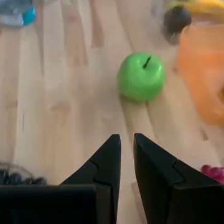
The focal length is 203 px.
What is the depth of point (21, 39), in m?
0.433
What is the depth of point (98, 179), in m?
0.061
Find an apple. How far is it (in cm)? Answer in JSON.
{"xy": [142, 76], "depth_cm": 31.0}
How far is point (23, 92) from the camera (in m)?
0.362
